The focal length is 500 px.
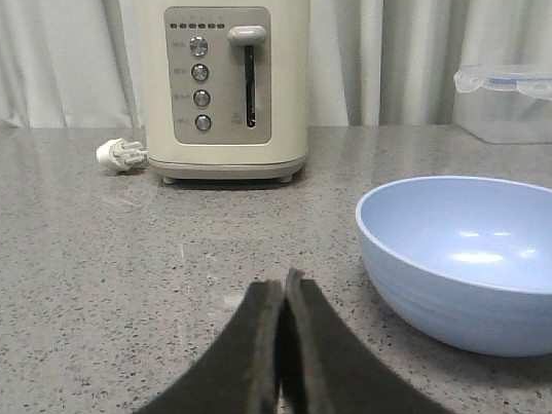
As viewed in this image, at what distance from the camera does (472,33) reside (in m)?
0.659

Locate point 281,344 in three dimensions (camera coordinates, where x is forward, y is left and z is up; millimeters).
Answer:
(103, -1, -28)

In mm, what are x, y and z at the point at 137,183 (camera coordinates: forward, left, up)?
(471, 129, 22)

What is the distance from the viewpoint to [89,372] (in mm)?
236

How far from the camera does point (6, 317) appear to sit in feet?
0.907

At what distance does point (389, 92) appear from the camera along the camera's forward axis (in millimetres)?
693

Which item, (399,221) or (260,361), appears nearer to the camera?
(260,361)

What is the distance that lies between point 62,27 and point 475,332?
607 mm

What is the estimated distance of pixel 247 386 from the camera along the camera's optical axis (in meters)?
0.070

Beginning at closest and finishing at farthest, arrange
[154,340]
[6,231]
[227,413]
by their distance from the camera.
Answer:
[227,413] < [154,340] < [6,231]

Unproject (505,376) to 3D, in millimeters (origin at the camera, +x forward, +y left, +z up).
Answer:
(231, -104, -77)

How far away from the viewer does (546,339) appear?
210 mm

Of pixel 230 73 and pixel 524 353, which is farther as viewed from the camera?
pixel 230 73

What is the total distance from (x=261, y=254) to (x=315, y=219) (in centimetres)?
7.0

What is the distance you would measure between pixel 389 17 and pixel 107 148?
0.403 m

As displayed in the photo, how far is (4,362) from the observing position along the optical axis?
9.57 inches

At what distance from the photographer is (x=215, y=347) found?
0.273 ft

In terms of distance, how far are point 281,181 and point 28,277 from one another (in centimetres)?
22.7

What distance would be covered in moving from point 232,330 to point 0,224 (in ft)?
1.184

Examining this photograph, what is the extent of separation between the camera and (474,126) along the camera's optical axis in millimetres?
616

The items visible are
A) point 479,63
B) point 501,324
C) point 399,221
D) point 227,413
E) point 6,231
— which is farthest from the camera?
point 479,63

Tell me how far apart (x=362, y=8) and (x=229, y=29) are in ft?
1.024

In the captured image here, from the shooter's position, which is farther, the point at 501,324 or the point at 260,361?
the point at 501,324
